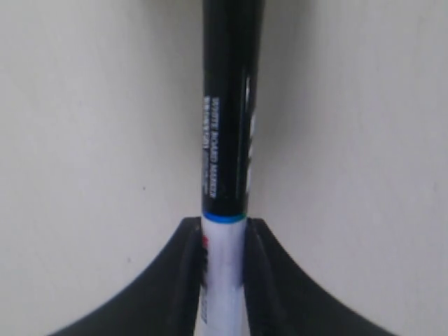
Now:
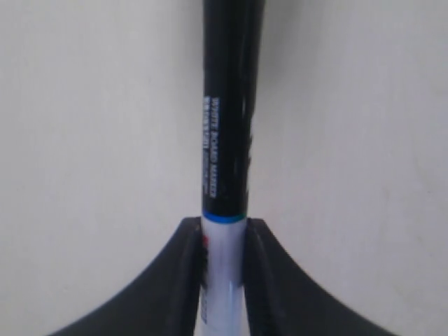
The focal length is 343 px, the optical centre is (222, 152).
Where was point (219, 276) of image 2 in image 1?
moved
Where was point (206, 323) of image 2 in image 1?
moved
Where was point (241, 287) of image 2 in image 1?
moved
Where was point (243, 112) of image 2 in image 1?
moved
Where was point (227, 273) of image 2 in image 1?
moved
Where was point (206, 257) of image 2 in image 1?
moved
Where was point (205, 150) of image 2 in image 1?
moved
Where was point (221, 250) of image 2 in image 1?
moved
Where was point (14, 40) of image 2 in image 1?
out of view
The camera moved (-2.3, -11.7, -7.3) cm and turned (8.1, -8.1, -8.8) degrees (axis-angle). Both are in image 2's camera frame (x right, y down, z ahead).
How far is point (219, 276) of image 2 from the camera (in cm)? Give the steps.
In image 1: it moved, so can't triangulate
Depth: about 10.2 cm
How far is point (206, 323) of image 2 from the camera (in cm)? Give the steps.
In image 1: it moved, so can't triangulate
Depth: about 10.9 cm
